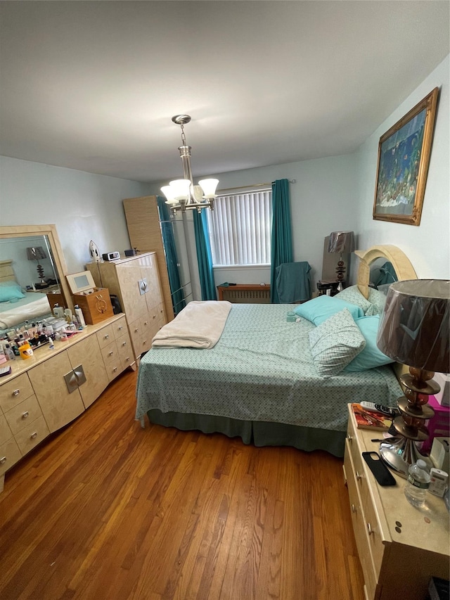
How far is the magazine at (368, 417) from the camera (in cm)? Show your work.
Edges: (350, 406), (391, 424)
Actual size across the line of sight ≈ 23.1 cm
Size in pixels = sqrt((391 - 350)^2 + (424 - 406)^2) = 45 px
Focal length ≈ 240 px
Depth = focal length * actual size / size in pixels = 240 * 23.1 / 45 = 123.2 cm
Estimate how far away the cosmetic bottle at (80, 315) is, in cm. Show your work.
Edges: (76, 304), (83, 329)
Actual size across the line of sight ≈ 26.3 cm
Size in pixels = sqrt((83 - 76)^2 + (329 - 304)^2) = 26 px
Depth = focal length * actual size / size in pixels = 240 * 26.3 / 26 = 242.8 cm
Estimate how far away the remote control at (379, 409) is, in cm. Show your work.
Edges: (359, 404), (399, 414)
Actual size across the line of sight ≈ 22.1 cm
Size in pixels = sqrt((399 - 359)^2 + (414 - 404)^2) = 41 px
Depth = focal length * actual size / size in pixels = 240 * 22.1 / 41 = 129.4 cm
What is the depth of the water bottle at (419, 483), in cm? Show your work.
Edges: (422, 460), (414, 506)
Actual size across the line of sight ≈ 17.9 cm
Size in pixels = sqrt((422 - 414)^2 + (506 - 460)^2) = 47 px
Depth = focal length * actual size / size in pixels = 240 * 17.9 / 47 = 91.4 cm
